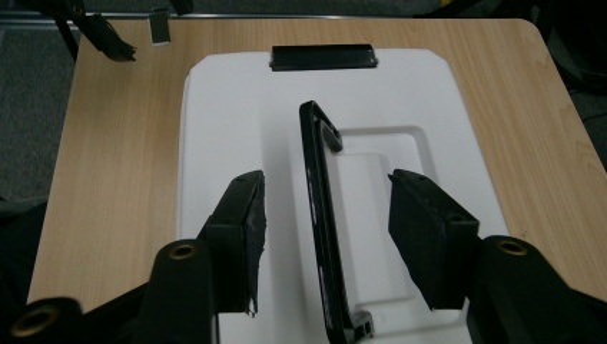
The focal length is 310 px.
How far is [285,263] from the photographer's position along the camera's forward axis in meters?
0.161

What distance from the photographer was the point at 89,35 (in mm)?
237

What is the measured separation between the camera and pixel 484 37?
0.415 metres

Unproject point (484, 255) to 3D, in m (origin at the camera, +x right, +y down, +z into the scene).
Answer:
(0.039, 0.018, 0.066)

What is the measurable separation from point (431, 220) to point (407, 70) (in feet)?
0.561

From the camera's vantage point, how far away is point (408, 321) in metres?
0.153

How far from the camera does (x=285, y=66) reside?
21.0 cm

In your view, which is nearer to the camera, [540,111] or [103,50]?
[103,50]

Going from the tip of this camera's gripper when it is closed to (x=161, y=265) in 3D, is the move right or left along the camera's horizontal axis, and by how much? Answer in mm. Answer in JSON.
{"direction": "left", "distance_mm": 37}

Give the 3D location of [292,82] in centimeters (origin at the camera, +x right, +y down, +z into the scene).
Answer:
(-0.7, -5.9, 20.7)

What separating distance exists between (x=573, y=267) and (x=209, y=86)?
1.252 ft

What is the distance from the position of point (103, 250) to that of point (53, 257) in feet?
0.141

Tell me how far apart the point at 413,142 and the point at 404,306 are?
3.99 inches

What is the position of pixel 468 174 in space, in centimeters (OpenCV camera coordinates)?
(10.6, 0.2, 19.7)

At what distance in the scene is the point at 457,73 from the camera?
1.278ft

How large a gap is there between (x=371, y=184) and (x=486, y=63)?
32.3 centimetres

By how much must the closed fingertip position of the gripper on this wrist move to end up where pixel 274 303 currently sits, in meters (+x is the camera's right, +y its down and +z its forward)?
(-0.023, 0.058, 0.040)

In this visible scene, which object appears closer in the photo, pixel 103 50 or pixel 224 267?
pixel 224 267

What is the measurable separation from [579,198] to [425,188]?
37.0 centimetres

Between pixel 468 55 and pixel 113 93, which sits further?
pixel 468 55

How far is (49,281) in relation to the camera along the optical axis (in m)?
0.273

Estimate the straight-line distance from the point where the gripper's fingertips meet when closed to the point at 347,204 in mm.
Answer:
70

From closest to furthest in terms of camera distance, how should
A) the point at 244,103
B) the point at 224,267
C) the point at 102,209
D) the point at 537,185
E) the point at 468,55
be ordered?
the point at 224,267
the point at 244,103
the point at 102,209
the point at 537,185
the point at 468,55

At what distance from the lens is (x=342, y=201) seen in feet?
0.588

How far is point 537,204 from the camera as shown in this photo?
333 mm

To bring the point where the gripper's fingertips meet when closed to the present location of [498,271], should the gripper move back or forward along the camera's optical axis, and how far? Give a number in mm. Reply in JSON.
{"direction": "back", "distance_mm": 53}

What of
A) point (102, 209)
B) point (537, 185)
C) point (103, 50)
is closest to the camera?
point (103, 50)
